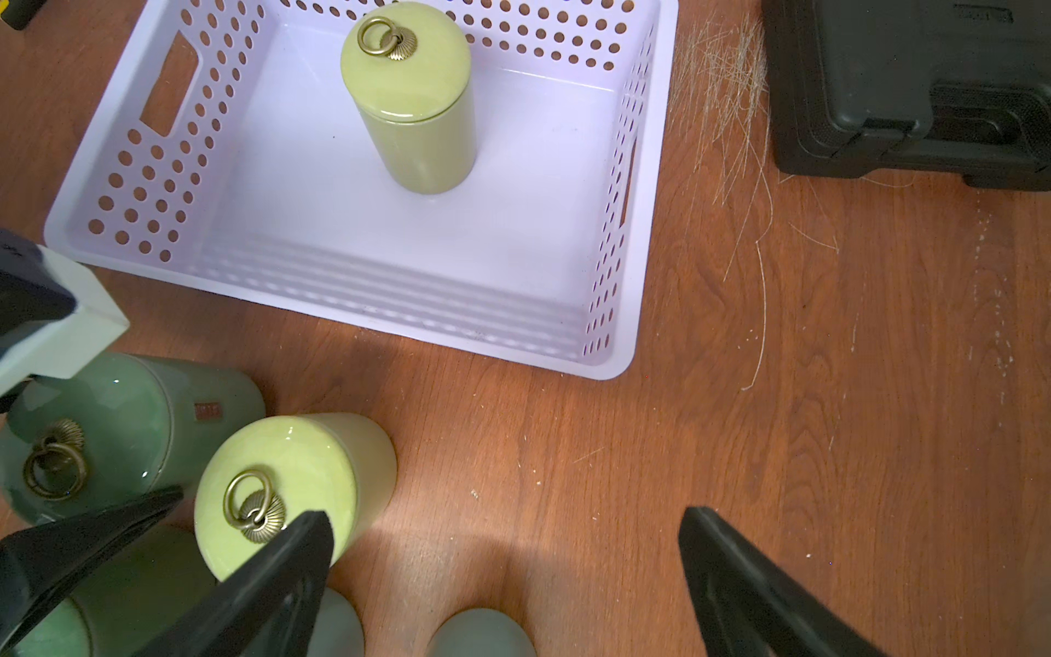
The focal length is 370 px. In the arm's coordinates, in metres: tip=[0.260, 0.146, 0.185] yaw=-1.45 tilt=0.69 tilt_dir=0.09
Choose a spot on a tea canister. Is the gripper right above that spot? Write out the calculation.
Tea canister: pixel (297, 464)
Going straight down, the gripper lands at: (503, 456)
Gap right in the image ≈ -0.100 m
Gap up in the image ≈ 0.005 m (measured in the arm's xy plane; from this camera angle, the point appears below the landing spot)
Image right, in the arm's axes = (cos(yaw), sin(yaw)) = (cos(-1.45), sin(-1.45)) = (0.121, -0.993)
Image up, in the arm's axes = (-sin(yaw), cos(yaw)) = (0.993, 0.121)
Move = gap right · image right + gap up · image up = -0.100 · (0.121, -0.993) + 0.005 · (0.993, 0.121) = (-0.007, 0.100) m
Target = tip + move = (0.260, 0.146) + (-0.007, 0.100) = (0.253, 0.246) m
Distance to move = √((-0.007)² + 0.100²) = 0.100 m
Lined up (within 0.02 m)? 0.100 ≥ 0.02, so no
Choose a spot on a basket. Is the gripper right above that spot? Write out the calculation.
Basket: pixel (257, 206)
Going straight down, the gripper lands at: (503, 456)
Gap right in the image ≈ -0.198 m
Gap up in the image ≈ 0.175 m
Image right, in the arm's axes = (cos(yaw), sin(yaw)) = (cos(-1.45), sin(-1.45)) = (0.121, -0.993)
Image up, in the arm's axes = (-sin(yaw), cos(yaw)) = (0.993, 0.121)
Move = gap right · image right + gap up · image up = -0.198 · (0.121, -0.993) + 0.175 · (0.993, 0.121) = (0.150, 0.218) m
Target = tip + move = (0.260, 0.146) + (0.150, 0.218) = (0.410, 0.364) m
Distance to move = √(0.150² + 0.218²) = 0.265 m
Lined up (within 0.02 m)? 0.265 ≥ 0.02, so no
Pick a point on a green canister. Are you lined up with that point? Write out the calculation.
Green canister: pixel (406, 53)
Going straight down, the gripper lands at: (503, 456)
Gap right in the image ≈ -0.062 m
Gap up in the image ≈ 0.222 m
Image right, in the arm's axes = (cos(yaw), sin(yaw)) = (cos(-1.45), sin(-1.45)) = (0.121, -0.993)
Image up, in the arm's axes = (-sin(yaw), cos(yaw)) = (0.993, 0.121)
Move = gap right · image right + gap up · image up = -0.062 · (0.121, -0.993) + 0.222 · (0.993, 0.121) = (0.213, 0.088) m
Target = tip + move = (0.260, 0.146) + (0.213, 0.088) = (0.473, 0.234) m
Distance to move = √(0.213² + 0.088²) = 0.230 m
Lined up (within 0.02 m)? 0.230 ≥ 0.02, so no
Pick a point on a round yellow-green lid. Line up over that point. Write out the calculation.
Round yellow-green lid: pixel (406, 90)
Going straight down, the gripper lands at: (503, 456)
Gap right in the image ≈ -0.061 m
Gap up in the image ≈ 0.202 m
Image right, in the arm's axes = (cos(yaw), sin(yaw)) = (cos(-1.45), sin(-1.45)) = (0.121, -0.993)
Image up, in the arm's axes = (-sin(yaw), cos(yaw)) = (0.993, 0.121)
Move = gap right · image right + gap up · image up = -0.061 · (0.121, -0.993) + 0.202 · (0.993, 0.121) = (0.193, 0.085) m
Target = tip + move = (0.260, 0.146) + (0.193, 0.085) = (0.453, 0.231) m
Distance to move = √(0.193² + 0.085²) = 0.211 m
Lined up already (within 0.02 m)? 0.211 ≥ 0.02, so no
